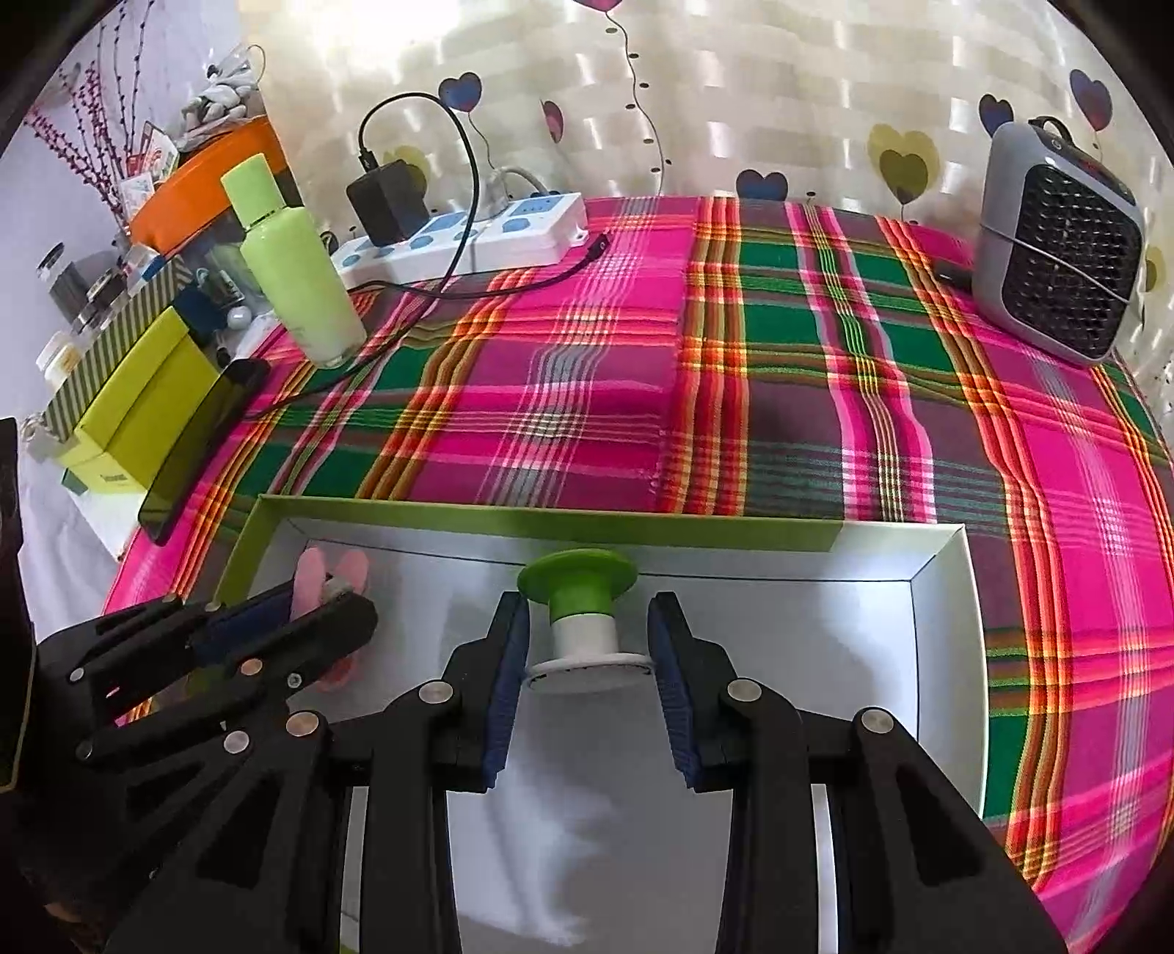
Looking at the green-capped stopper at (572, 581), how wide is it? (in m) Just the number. 0.016
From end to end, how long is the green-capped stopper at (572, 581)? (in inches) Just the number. 1.2
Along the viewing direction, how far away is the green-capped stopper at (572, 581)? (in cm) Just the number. 11.3
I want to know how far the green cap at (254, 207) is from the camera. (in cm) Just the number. 16.5
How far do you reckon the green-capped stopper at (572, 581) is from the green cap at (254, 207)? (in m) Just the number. 0.264
